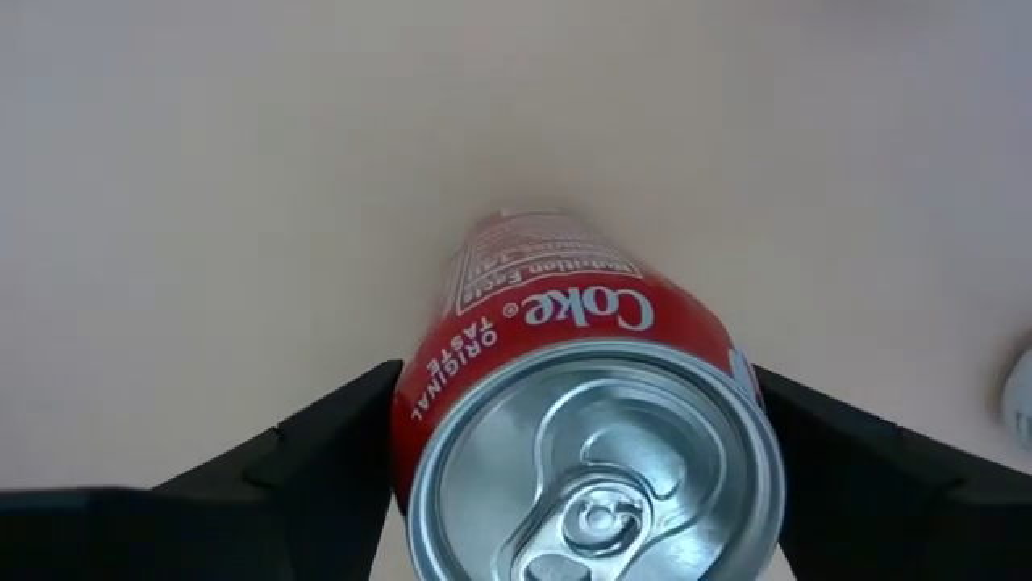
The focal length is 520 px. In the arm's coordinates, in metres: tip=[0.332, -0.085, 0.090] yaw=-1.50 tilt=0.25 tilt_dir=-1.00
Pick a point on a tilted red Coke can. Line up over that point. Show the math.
Tilted red Coke can: at (589, 468)
Spot straight below the gripper: (569, 387)
Gap right in the image ~ -0.008 m (as if seen from straight overhead; perspective puts the point's pixel right of the landing spot)
Gap up in the image ~ 0.003 m
Image right, in the arm's axes = (cos(yaw), sin(yaw)) = (cos(-1.50), sin(-1.50)) = (0.071, -0.997)
Image up, in the arm's axes = (-sin(yaw), cos(yaw)) = (0.997, 0.071)
Move = gap right * image right + gap up * image up = -0.008 * (0.071, -0.997) + 0.003 * (0.997, 0.071) = (0.002, 0.008) m
New position = tip + move = (0.332, -0.085) + (0.002, 0.008) = (0.334, -0.077) m
Length of the move = sqrt(0.002**2 + 0.008**2) = 0.008 m
Already lined up (within 0.02 m)? 0.008 < 0.02, so yes
